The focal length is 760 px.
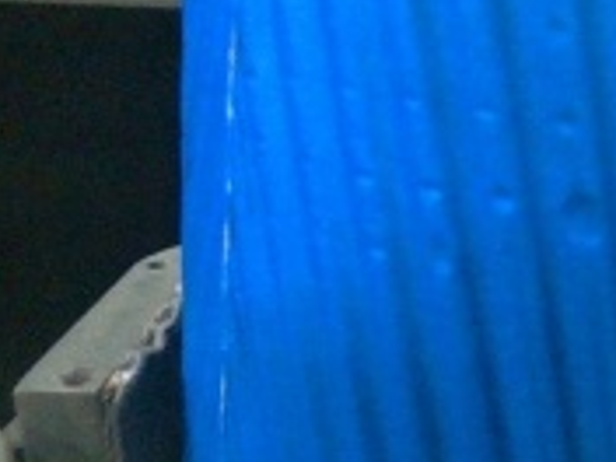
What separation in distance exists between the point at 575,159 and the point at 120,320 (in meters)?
0.05

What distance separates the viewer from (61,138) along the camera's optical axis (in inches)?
42.39

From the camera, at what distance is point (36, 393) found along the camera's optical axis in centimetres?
7.0

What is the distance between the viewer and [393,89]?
0.05 m

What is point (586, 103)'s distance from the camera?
0.152 feet

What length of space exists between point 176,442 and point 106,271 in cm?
111.8

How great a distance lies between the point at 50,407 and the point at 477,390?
38 millimetres

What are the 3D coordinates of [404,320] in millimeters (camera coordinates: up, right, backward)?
(-6, 7, -53)

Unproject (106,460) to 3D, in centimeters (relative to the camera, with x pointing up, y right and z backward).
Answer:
(-2.0, -1.7, -7.1)

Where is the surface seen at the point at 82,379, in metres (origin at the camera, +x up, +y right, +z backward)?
(-0.013, -0.020, -0.073)

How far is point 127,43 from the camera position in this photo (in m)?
1.07

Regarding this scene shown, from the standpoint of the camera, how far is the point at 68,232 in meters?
1.12

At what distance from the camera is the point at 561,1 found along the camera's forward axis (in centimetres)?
4.5

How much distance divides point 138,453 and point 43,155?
1059 mm

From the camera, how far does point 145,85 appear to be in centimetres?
110.6

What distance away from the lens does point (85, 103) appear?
3.528ft
